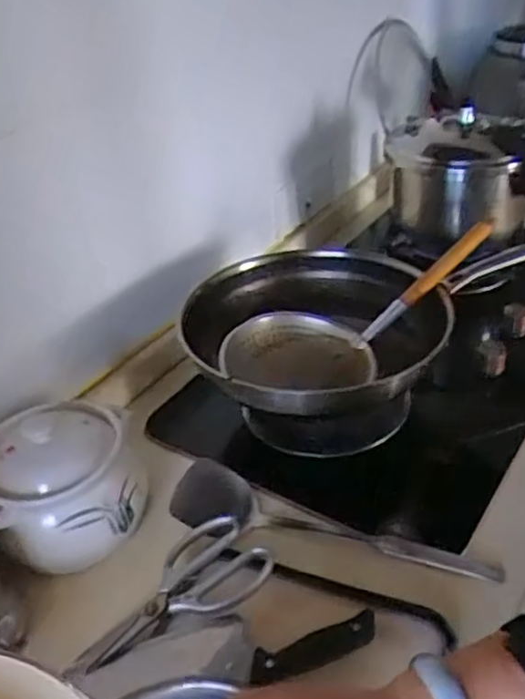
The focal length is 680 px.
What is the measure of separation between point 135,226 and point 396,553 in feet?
3.886

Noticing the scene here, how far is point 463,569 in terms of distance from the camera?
67.7 centimetres

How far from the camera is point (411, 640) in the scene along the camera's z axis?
603mm

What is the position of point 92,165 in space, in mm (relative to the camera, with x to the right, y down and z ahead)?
(-346, -375, 1410)

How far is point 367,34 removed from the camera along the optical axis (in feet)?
4.861

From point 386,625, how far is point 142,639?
0.234m

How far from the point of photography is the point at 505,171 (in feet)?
3.325

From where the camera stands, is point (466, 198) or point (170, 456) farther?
point (466, 198)

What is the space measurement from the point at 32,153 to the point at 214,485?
0.859 m

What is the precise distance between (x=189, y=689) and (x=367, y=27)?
1.337 m

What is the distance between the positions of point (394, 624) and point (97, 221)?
122.3 centimetres

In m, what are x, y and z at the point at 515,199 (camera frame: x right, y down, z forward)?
(0.394, -0.234, 1.049)

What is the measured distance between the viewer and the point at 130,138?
1392 millimetres

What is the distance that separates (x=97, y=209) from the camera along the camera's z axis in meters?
1.558

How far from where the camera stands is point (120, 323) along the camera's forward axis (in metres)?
1.041

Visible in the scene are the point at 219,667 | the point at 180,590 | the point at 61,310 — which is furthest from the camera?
the point at 61,310

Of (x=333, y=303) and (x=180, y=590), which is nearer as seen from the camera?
(x=180, y=590)

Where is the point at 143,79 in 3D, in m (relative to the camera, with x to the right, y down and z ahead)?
(-0.213, -0.484, 1.245)

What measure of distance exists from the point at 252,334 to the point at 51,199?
0.782 metres

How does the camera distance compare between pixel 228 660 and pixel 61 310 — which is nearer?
pixel 228 660

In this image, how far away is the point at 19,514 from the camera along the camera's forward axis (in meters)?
0.681

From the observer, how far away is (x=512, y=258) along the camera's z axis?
0.895m

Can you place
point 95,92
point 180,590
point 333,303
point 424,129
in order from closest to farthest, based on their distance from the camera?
point 180,590
point 333,303
point 424,129
point 95,92
